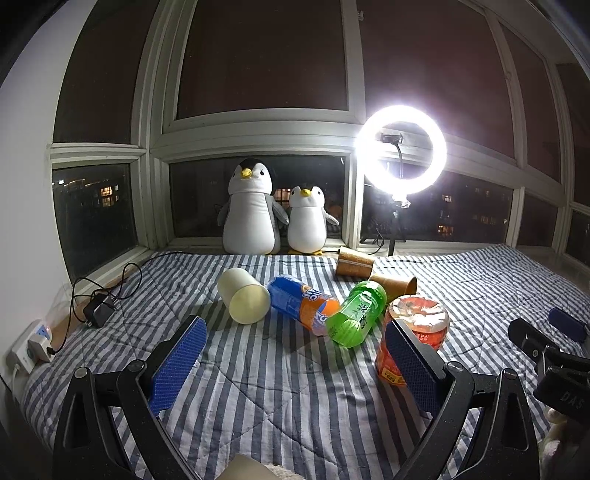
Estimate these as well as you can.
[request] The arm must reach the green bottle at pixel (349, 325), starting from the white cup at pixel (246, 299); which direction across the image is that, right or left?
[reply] right
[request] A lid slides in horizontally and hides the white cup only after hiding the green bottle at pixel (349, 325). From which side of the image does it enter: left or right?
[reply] right
